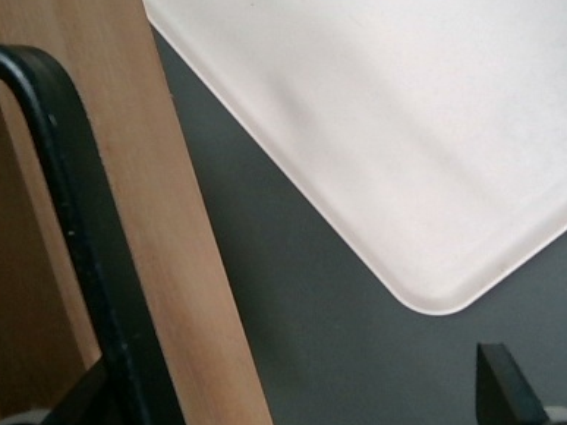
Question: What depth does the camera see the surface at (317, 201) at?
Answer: 0.395m

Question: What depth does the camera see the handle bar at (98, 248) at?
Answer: 0.125m

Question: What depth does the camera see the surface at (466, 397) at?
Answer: 0.394m

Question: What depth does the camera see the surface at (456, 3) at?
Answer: 0.330m

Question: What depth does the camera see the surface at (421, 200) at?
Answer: 0.369m

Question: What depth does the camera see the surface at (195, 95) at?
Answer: 0.411m

